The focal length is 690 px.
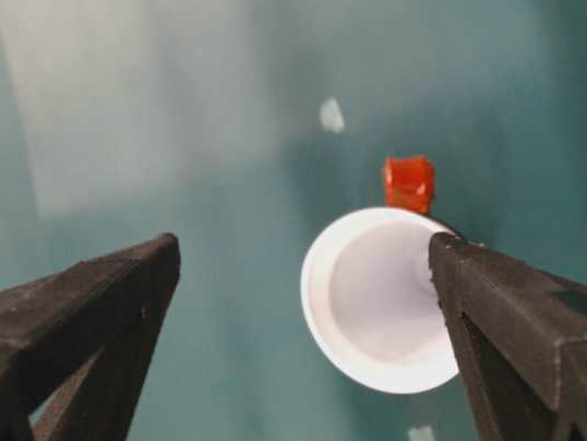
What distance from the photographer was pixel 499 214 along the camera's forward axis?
0.365 metres

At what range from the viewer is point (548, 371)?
71 mm

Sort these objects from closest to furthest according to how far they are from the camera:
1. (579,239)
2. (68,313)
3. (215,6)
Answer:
(68,313) < (579,239) < (215,6)

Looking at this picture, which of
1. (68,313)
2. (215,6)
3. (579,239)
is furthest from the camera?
(215,6)

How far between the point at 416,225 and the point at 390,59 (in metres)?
0.120

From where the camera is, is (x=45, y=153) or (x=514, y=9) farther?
(x=45, y=153)

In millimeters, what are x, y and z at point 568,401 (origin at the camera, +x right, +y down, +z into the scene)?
(27, 18, 66)

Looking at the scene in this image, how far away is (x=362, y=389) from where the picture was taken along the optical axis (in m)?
0.370

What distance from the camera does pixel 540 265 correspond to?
1.175ft

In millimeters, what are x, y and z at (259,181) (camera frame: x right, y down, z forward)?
(-20, -22, 395)

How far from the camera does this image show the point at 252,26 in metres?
0.405

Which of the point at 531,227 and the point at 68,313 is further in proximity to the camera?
the point at 531,227

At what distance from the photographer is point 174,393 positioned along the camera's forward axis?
1.286 feet

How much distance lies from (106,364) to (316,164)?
0.296 meters

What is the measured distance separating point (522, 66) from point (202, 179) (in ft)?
0.625

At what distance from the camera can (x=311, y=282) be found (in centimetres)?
30.6

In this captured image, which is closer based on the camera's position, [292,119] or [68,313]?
[68,313]

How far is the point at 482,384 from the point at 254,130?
31.1 centimetres

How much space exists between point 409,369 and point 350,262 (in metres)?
0.057

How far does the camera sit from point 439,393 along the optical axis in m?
0.361

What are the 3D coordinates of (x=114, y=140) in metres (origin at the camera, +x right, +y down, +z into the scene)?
(-0.107, -0.048, 0.417)

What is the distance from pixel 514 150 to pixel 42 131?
0.921 feet

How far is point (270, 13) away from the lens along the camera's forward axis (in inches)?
15.88
